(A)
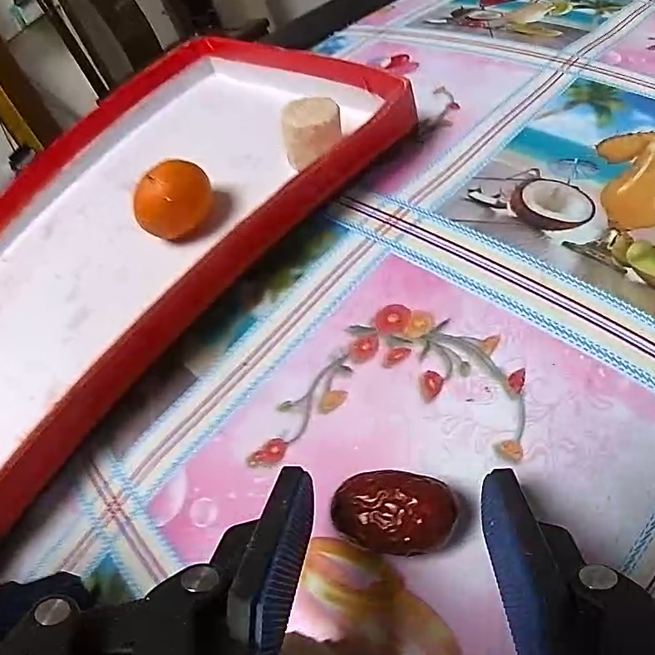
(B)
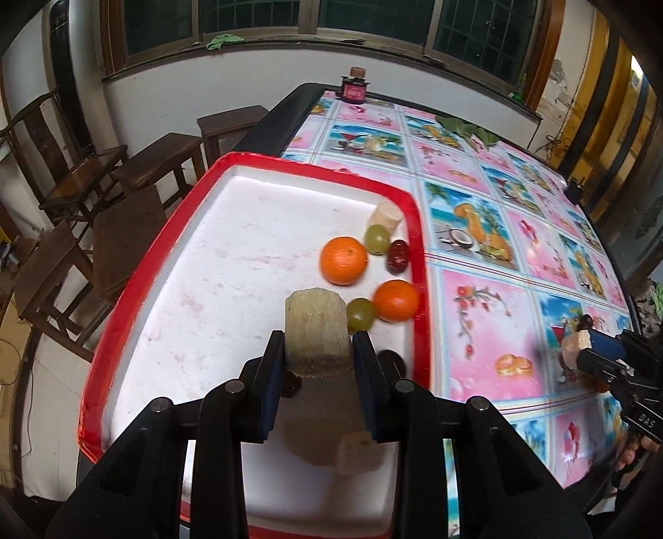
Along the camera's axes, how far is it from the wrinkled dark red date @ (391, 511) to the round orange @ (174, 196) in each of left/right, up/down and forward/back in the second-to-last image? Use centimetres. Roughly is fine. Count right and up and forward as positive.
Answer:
[-9, +10, +7]
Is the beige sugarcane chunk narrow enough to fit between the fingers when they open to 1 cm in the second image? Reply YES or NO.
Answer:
NO
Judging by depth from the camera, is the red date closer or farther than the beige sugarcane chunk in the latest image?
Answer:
farther
